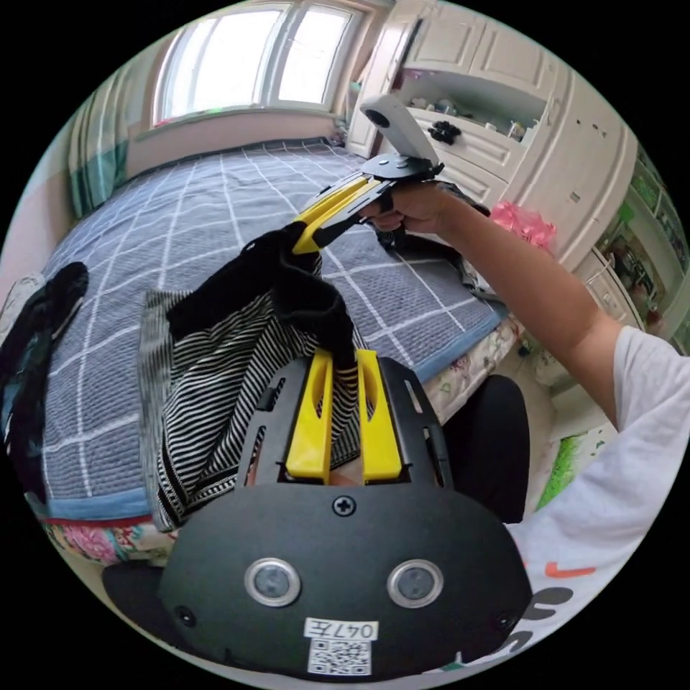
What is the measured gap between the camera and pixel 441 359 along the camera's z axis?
1.137 feet

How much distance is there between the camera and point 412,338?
14.02 inches

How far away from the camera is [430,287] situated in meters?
0.463

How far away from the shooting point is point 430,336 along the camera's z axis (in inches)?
14.49

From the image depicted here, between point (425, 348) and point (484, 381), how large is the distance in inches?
6.97

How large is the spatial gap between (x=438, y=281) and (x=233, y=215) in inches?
24.31

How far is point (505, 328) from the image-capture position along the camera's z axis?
19.06 inches

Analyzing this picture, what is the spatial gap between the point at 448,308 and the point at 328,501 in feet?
1.584

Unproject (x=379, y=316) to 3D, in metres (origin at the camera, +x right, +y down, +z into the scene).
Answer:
(0.061, -0.066, 0.369)

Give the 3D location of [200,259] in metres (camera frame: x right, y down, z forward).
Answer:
(-0.320, -0.200, 0.343)

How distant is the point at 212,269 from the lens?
13.20 inches

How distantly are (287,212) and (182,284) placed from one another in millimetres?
395

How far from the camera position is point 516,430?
0.291m

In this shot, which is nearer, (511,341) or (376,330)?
(376,330)

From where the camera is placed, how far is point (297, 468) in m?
0.062

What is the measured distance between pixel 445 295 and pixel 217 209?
73.6 centimetres

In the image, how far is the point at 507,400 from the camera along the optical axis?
330 mm

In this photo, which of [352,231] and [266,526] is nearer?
[266,526]

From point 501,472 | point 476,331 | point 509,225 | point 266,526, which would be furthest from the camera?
point 509,225

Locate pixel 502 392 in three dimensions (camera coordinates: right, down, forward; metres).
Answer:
(0.324, 0.085, 0.343)

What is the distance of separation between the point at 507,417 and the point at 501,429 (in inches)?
1.11

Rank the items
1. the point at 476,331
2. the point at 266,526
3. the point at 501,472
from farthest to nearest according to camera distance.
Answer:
the point at 476,331, the point at 501,472, the point at 266,526
